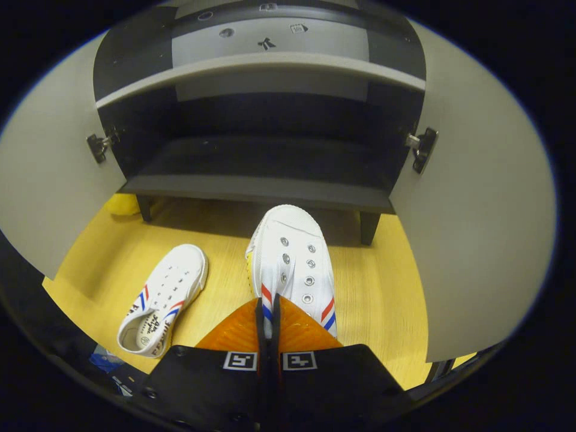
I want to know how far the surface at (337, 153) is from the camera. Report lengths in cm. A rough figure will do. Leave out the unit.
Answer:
35
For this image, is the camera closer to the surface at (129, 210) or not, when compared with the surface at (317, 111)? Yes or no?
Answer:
Yes.
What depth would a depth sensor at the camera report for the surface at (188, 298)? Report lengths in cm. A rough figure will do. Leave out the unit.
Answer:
20
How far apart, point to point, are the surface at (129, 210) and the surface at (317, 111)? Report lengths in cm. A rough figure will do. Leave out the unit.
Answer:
52
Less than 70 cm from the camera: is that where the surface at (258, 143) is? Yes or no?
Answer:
Yes.
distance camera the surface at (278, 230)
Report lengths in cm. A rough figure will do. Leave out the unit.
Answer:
17
